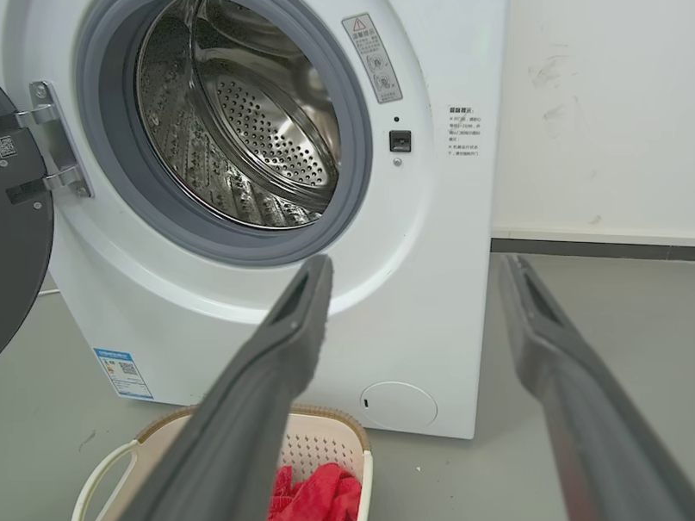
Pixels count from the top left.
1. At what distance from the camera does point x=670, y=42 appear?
Approximately 29.8 in
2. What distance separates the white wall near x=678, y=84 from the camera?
Approximately 31.1 in
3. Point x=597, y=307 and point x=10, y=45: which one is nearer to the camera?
Point x=10, y=45
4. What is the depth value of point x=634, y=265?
Approximately 39.0 in
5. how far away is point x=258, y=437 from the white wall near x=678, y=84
Approximately 42.7 in
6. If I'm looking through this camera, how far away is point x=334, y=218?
Approximately 19.8 in
